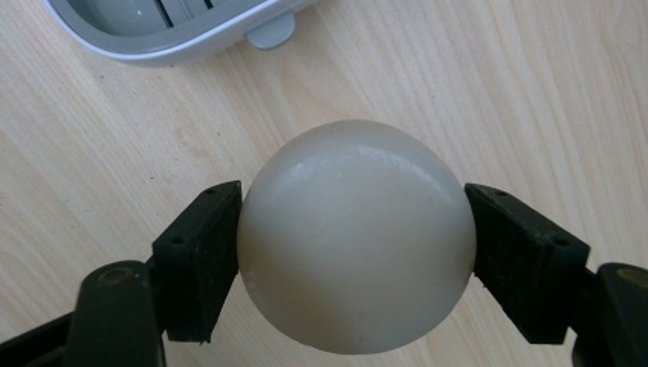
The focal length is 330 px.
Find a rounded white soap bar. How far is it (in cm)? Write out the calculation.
Pixel: (356, 225)
Edge pixels: (239, 237), (474, 237)
Apparent span = 474 - 239 = 235 px
Real span: about 5.8 cm
Depth = focal length * real span / apparent span = 330 * 5.8 / 235 = 8.1 cm
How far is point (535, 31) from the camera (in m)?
0.183
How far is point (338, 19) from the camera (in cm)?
16.9
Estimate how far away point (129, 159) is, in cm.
17.3
